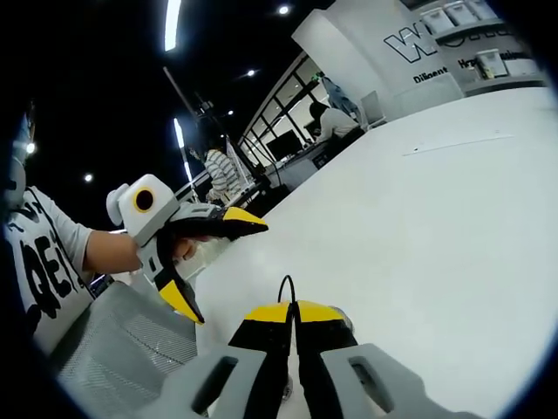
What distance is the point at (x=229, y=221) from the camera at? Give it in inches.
The camera is 7.3 in from the point at (x=229, y=221).

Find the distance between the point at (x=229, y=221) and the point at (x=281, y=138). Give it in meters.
2.839 m

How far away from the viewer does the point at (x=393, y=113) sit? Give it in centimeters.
The point at (x=393, y=113) sits about 172.0 cm away.

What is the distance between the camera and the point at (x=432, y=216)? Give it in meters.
Maybe 0.174 m.

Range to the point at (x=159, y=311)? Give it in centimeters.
Depth: 27.0 cm.

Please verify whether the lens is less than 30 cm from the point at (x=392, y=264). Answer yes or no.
yes

